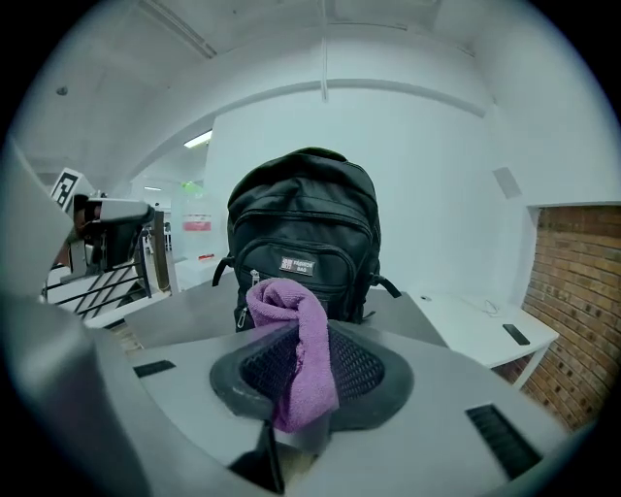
The z-distance from the camera to point x=420, y=248 is 74.2 cm.
The z-distance from the camera to point x=275, y=244 is 24.7 cm.
The z-distance from the camera to point x=311, y=233 is 24.4 cm.
The z-distance from the camera to point x=214, y=235 is 87.2 cm.
The z-distance from the camera to point x=394, y=123 is 66.0 cm.
